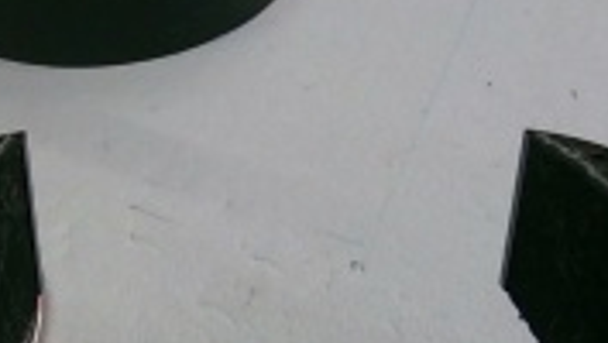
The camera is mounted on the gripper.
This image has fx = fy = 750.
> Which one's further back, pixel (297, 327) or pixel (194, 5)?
That would be pixel (194, 5).
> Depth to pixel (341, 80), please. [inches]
9.9 inches or so.
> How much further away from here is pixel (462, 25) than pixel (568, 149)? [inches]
by 6.8 inches
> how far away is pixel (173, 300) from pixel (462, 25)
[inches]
Straight line: 5.9 inches.
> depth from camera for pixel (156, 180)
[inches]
The camera is 8.4 inches from pixel (156, 180).
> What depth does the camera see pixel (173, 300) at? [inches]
Close to 7.3 inches.
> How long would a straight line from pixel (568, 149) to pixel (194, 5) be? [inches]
My estimate is 6.8 inches.
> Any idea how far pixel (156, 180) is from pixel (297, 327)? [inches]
About 2.5 inches apart.
